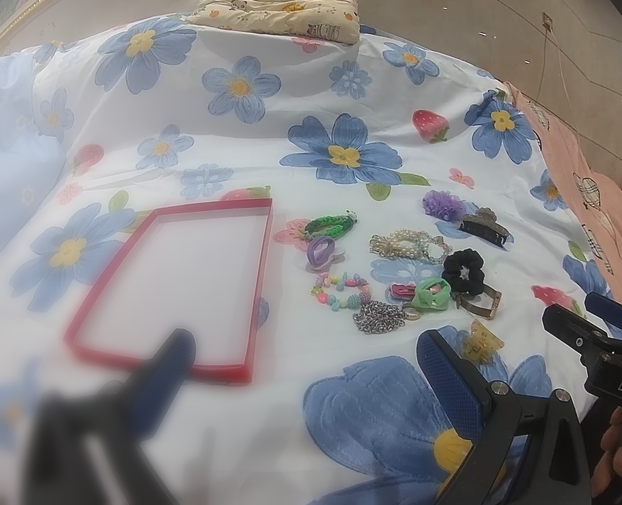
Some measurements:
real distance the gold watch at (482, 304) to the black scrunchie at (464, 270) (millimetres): 58
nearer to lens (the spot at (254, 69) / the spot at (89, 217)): spot at (89, 217)
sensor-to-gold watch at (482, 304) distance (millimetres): 266
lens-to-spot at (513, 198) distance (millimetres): 541
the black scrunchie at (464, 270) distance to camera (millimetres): 310
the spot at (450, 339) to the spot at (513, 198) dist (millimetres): 568
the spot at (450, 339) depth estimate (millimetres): 213
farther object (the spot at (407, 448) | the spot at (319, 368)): spot at (319, 368)
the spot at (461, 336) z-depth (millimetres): 215
